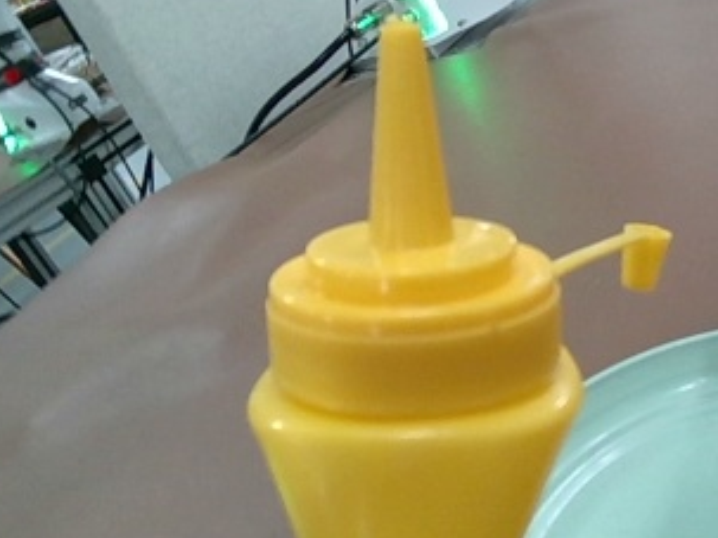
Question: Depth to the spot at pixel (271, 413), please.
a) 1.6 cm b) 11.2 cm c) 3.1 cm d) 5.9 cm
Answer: b)

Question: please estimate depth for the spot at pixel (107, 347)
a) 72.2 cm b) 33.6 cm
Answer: a)

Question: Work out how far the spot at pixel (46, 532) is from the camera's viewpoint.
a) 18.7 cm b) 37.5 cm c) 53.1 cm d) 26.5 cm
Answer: c)

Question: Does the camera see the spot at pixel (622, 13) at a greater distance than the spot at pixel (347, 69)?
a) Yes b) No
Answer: b)

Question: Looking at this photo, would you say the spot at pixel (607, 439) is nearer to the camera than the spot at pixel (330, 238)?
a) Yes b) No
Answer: b)

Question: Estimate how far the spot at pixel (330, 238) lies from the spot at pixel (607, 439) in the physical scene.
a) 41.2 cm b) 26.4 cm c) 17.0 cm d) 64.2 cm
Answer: b)

